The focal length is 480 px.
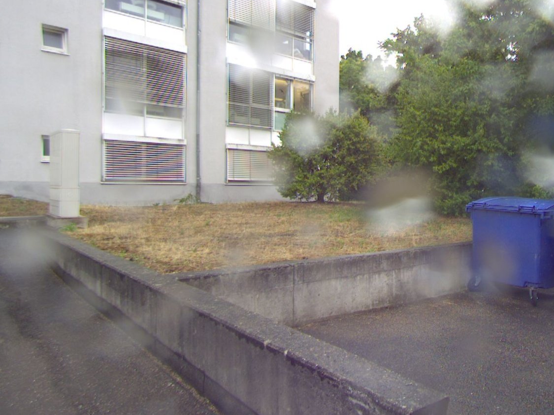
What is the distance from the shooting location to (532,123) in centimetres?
1040

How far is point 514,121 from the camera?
11.5 m

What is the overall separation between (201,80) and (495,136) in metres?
10.8

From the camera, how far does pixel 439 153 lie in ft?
37.7

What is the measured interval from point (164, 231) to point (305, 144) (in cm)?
821

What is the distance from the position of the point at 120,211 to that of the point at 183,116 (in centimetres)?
704

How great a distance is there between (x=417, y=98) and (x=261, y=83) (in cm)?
948

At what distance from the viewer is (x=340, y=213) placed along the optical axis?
11.5m

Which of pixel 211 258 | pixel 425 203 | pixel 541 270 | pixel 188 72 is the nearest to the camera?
pixel 211 258

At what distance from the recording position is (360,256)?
562 cm

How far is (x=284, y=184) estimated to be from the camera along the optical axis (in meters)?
16.2

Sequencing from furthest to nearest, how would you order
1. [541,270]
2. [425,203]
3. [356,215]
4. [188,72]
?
[188,72] → [425,203] → [356,215] → [541,270]

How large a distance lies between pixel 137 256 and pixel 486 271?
174 inches

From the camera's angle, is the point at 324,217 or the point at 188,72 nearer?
the point at 324,217

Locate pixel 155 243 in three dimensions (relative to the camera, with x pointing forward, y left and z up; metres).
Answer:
(6.69, 1.55, -0.44)

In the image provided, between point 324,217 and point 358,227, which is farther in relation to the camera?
point 324,217

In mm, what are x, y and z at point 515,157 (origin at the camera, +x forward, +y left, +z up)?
(10061, -5278, 1059)

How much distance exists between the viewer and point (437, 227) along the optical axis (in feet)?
27.8

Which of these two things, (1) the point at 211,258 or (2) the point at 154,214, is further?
(2) the point at 154,214

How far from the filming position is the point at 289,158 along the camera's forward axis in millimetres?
15897

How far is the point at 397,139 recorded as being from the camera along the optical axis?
1262cm

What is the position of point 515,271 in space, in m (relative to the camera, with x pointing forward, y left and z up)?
(6.02, -3.13, -0.83)

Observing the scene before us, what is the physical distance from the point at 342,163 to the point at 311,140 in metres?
1.29
